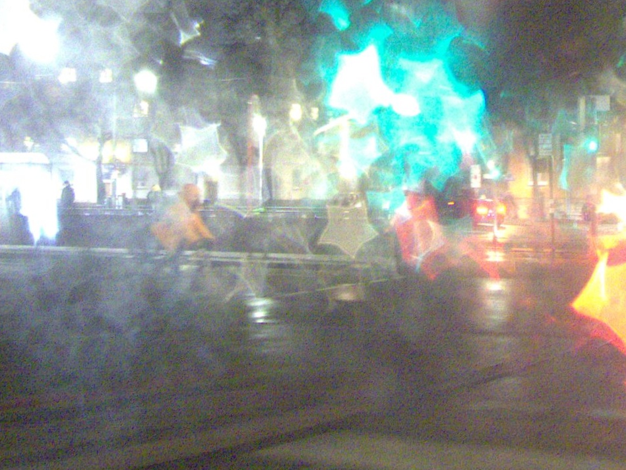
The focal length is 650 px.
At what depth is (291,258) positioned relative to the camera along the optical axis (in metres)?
13.3

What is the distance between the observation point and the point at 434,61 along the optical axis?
6.47 m

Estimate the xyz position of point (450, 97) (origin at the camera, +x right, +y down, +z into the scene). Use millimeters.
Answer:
(1387, -1331, 6475)

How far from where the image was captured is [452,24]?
6.38 m

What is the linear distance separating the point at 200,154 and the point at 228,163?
2709mm

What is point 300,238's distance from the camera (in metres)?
13.7

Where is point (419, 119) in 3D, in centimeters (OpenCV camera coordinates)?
(110, -116, 669)

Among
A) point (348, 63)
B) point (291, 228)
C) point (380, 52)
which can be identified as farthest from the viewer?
point (348, 63)

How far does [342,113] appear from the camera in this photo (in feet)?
111

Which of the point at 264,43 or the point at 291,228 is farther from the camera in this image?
the point at 264,43

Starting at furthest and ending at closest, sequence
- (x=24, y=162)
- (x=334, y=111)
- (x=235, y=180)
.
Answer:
(x=235, y=180) → (x=334, y=111) → (x=24, y=162)

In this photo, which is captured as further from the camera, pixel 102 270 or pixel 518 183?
pixel 518 183

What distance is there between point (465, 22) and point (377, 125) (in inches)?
51.7

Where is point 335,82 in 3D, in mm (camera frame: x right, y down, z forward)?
(1195, -7701, 33713)

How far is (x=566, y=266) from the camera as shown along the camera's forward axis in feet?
42.4

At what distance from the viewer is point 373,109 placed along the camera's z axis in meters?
6.67

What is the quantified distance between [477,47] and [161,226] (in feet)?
15.4

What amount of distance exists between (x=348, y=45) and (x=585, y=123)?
18357mm

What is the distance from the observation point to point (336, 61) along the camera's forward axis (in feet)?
95.8

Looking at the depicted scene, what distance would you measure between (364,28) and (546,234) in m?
15.6

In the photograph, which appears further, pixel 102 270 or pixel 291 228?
pixel 291 228

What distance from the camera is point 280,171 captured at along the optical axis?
56172 millimetres

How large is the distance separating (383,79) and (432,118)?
64 centimetres
